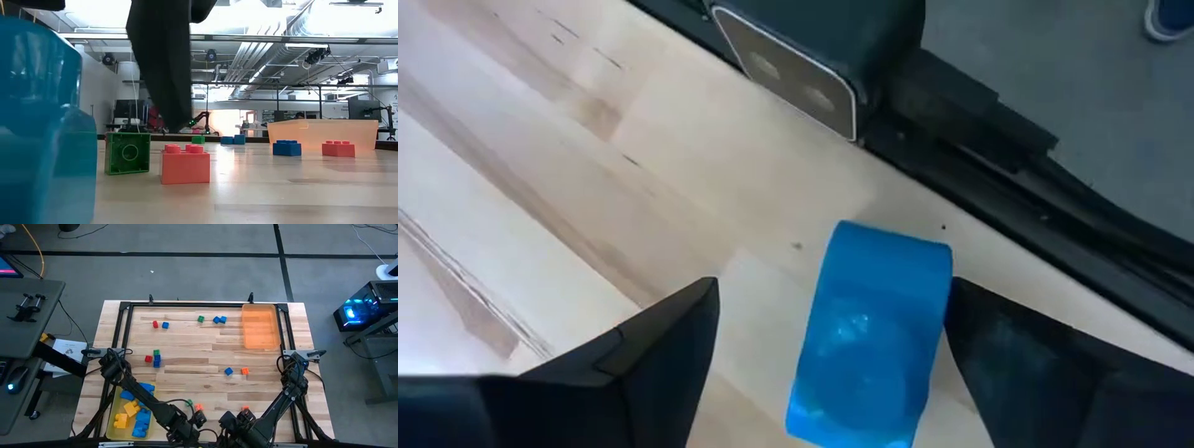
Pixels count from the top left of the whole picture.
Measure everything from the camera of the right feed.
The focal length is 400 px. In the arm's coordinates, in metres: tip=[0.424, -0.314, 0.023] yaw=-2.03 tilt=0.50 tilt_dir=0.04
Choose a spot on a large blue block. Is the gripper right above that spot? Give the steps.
Large blue block: at (870, 335)
Where the gripper would land: (835, 297)
Error right in the image ≈ 0.011 m
Error up in the image ≈ -0.007 m
Image right, in the arm's axes = (cos(yaw), sin(yaw)) = (cos(-2.03), sin(-2.03)) = (-0.443, -0.896)
Image up, in the arm's axes = (-sin(yaw), cos(yaw)) = (0.896, -0.443)
Move = error right × image right + error up × image up = 0.011 × (-0.443, -0.896) + (-0.007) × (0.896, -0.443) = (-0.011, -0.007) m
Target = tip + move = (0.424, -0.314) + (-0.011, -0.007) = (0.413, -0.321) m
Length of the move = √((-0.011)² + (-0.007)²) = 0.013 m
Lined up (within 0.02 m)? 0.013 < 0.02, so yes
